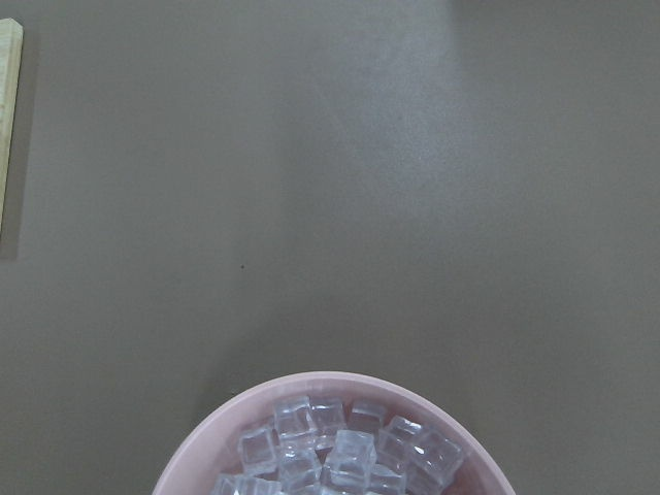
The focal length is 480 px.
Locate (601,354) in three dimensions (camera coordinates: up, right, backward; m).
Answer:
(-0.072, 0.179, -0.315)

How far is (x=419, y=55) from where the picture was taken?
1.296 feet

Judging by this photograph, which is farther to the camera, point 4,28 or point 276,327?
point 4,28

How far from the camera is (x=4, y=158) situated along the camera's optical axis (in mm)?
440

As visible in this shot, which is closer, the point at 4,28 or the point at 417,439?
the point at 417,439

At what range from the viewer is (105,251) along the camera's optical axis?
0.404 metres

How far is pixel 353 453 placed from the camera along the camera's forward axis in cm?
27.4

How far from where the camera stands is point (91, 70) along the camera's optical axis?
45.6 cm

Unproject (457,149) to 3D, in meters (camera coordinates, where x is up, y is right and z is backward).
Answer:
(0.075, 0.097, -0.368)

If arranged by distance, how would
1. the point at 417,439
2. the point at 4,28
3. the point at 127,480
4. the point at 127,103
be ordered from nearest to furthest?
1. the point at 417,439
2. the point at 127,480
3. the point at 127,103
4. the point at 4,28

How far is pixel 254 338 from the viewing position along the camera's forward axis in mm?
361

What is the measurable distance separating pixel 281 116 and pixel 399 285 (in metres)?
0.176

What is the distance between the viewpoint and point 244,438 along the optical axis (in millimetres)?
287

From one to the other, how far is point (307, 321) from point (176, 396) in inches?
4.53

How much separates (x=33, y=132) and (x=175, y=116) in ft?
0.479

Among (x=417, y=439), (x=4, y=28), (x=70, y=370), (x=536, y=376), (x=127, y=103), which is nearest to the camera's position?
(x=417, y=439)

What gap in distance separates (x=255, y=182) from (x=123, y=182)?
0.122 metres

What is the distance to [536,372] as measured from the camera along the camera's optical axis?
1.049 feet

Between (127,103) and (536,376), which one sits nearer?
(536,376)

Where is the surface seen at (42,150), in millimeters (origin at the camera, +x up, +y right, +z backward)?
(89, -269, -443)

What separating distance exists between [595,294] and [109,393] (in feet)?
1.199

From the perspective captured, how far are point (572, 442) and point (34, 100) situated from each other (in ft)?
1.771

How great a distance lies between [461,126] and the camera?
373 millimetres
